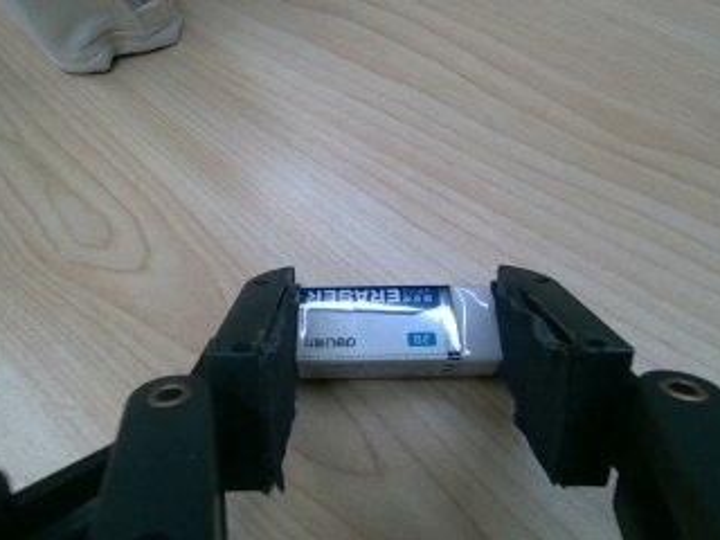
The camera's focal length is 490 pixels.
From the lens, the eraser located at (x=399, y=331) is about 8.9 cm away.
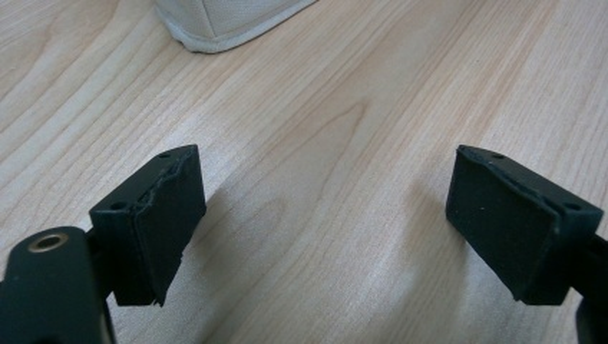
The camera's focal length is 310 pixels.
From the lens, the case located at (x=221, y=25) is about 12.0 cm away.
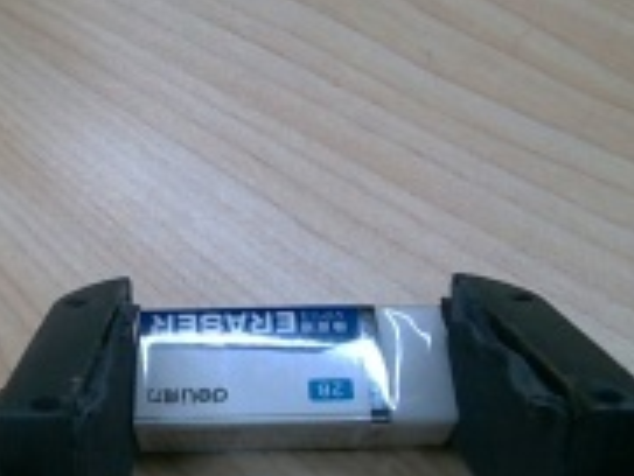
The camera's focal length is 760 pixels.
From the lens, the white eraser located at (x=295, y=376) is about 8.9 cm away.
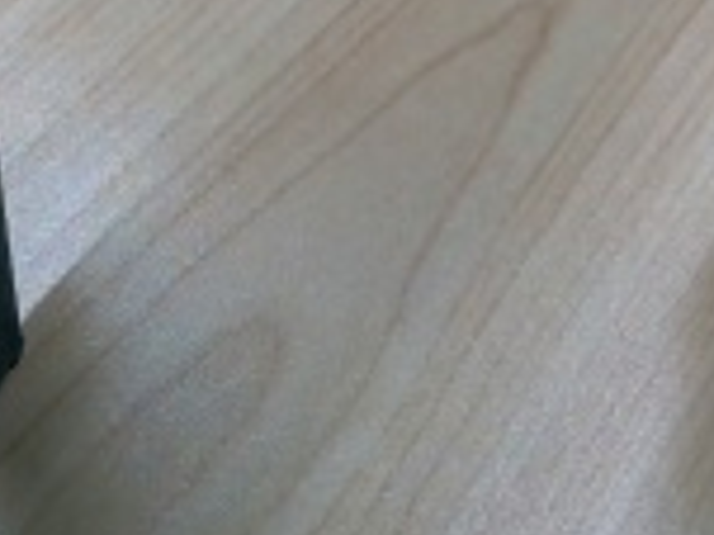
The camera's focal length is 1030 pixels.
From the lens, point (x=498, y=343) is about 10.3 cm away.
